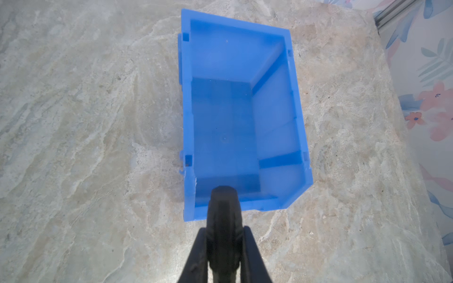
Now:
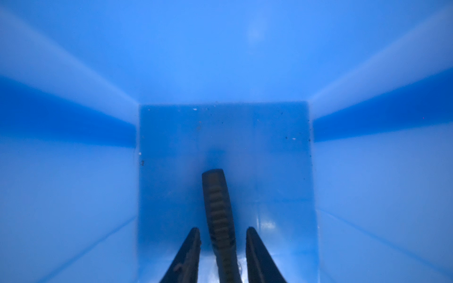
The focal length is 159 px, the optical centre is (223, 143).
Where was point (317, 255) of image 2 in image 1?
[256, 136]
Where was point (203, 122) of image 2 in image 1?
[213, 85]
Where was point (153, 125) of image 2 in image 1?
[193, 84]
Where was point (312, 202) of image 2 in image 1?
[254, 117]
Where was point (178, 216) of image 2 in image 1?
[204, 120]
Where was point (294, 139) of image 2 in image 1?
[247, 95]
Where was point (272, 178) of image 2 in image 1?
[239, 108]
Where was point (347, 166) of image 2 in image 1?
[261, 96]
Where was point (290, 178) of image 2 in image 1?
[246, 109]
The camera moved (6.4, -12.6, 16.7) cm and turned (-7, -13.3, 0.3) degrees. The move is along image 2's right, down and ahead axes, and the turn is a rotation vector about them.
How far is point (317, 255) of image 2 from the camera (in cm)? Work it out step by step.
Same point in image 1: (256, 136)
Lens distortion: small, but non-square pixels can throw off triangulation
Depth ≈ 11.5 cm
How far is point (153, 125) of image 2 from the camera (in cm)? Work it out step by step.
Same point in image 1: (193, 84)
Lens distortion: small
Without the rotation = (193, 84) rotated by (7, 13.3, -0.3) degrees = (229, 62)
Shift in x = 229 - 153 = 76 px
Pixels from centre = 229 - 223 = 6 px
Depth = (focal length · move right - pixels from centre · move ahead) / shift = (159 · 6.4 - 6 · 16.7) / 76 = (1017.6 - 100.2) / 76 = 917.4 / 76 = 12.1 cm
